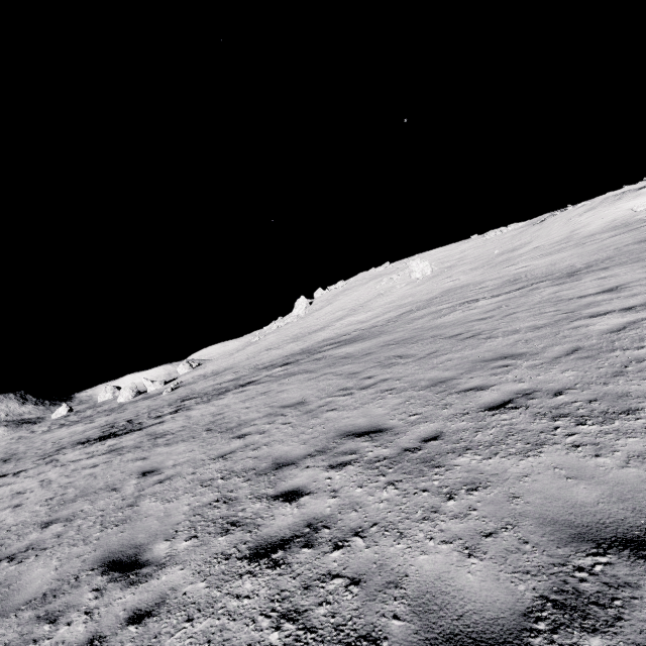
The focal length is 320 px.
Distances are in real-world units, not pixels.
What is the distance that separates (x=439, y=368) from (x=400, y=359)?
2.50 m

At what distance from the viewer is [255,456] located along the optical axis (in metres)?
6.67

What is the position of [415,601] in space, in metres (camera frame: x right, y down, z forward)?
(0.72, 2.17, 2.52)

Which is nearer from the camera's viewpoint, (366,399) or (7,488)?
(366,399)

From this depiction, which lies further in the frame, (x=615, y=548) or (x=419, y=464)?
(x=419, y=464)

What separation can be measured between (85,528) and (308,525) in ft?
15.7

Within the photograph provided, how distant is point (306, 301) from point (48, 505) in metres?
51.6

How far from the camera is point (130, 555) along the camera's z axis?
449cm

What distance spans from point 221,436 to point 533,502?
25.5 feet

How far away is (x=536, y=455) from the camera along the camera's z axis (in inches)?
149

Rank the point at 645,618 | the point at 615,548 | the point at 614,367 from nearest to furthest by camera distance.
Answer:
the point at 645,618
the point at 615,548
the point at 614,367

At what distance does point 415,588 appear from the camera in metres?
2.62

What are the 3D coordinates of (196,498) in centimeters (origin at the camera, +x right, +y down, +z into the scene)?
(-221, 306, 564)

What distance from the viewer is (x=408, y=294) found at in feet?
115

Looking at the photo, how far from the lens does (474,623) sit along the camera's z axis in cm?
222

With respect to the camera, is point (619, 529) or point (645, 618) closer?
point (645, 618)

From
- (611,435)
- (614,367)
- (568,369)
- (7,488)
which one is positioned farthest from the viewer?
(7,488)

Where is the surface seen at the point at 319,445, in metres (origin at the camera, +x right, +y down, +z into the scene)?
(-0.07, 2.34, 6.17)

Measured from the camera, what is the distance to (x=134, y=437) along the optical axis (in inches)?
521

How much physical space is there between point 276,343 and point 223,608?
3891cm

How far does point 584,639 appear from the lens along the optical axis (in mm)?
1940

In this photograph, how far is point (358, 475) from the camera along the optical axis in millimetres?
4621

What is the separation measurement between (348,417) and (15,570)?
6124 millimetres
